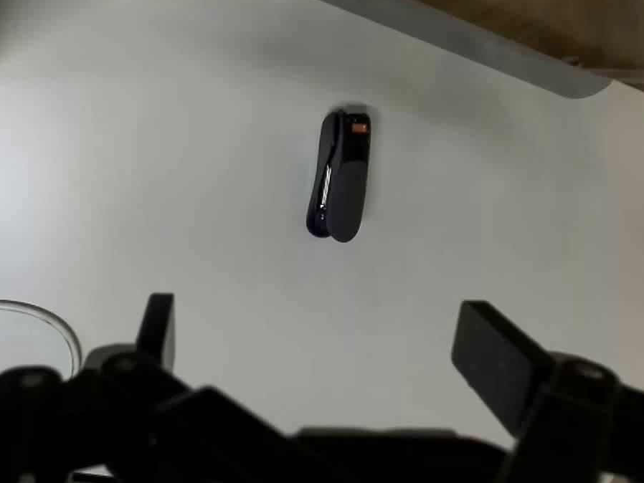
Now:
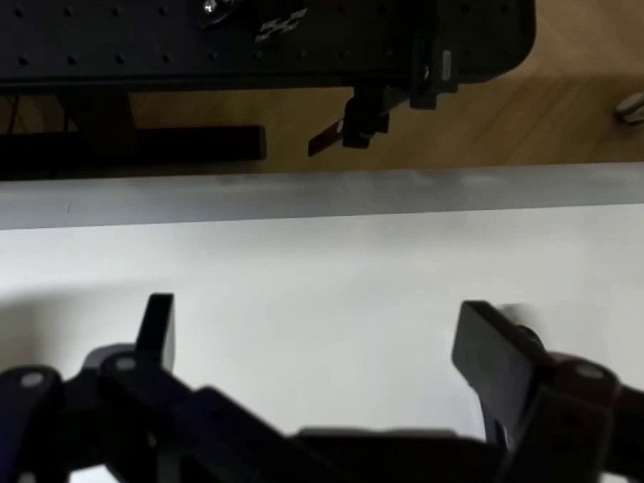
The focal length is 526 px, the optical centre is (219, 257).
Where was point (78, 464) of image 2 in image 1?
on the gripper
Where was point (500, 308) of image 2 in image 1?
[357, 105]
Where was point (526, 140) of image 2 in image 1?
hidden
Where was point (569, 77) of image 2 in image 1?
[527, 20]
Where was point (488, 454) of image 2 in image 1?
on the gripper
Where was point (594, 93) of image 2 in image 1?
[540, 43]
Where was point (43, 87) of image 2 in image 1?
out of view
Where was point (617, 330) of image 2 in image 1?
[431, 156]
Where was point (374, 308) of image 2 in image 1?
[266, 67]
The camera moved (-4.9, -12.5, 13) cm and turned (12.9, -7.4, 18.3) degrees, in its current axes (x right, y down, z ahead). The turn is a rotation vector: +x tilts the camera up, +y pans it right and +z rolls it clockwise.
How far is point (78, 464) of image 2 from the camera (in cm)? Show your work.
In image 1: it moves with the camera, so can't triangulate
Estimated depth ≈ 11.4 cm
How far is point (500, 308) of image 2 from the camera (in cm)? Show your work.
In image 1: (357, 105)
Lens distortion: small
With the camera's turn undone = (357, 105) rotated by (-12.9, 7.4, -18.3) degrees = (387, 177)
Disparity in y = 177 − 308 = -131 px
Pixels from centre = 177 − 257 = -80 px
Depth = (focal length × move down − pixels from centre × move ahead) / disparity = (526 × (-12.5) − (-80) × 13) / (-131) = (-6575 − (-1040)) / (-131) = -5535 / (-131) = 42.3 cm
